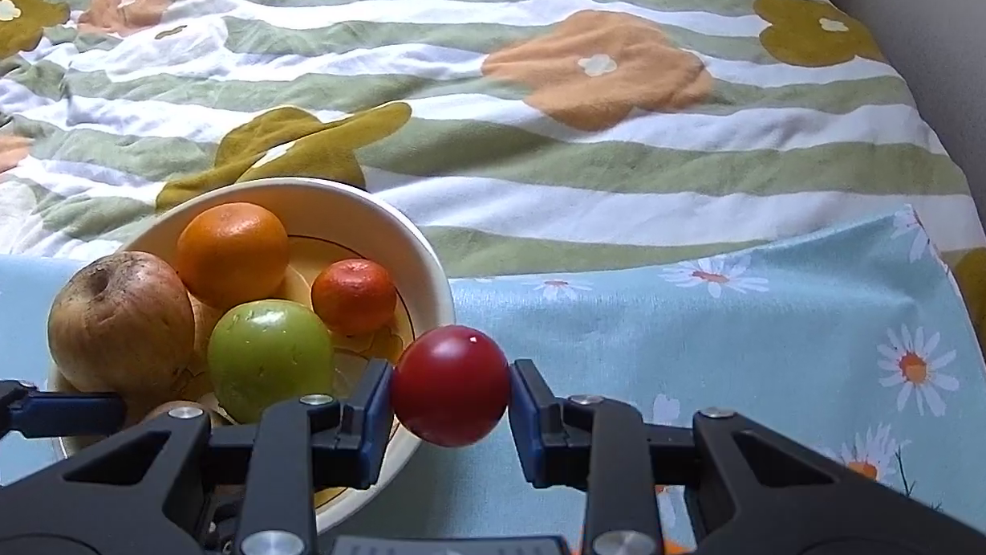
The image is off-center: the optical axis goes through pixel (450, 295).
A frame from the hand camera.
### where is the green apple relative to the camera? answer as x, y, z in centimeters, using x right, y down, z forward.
[-6.8, 4.6, 22.3]

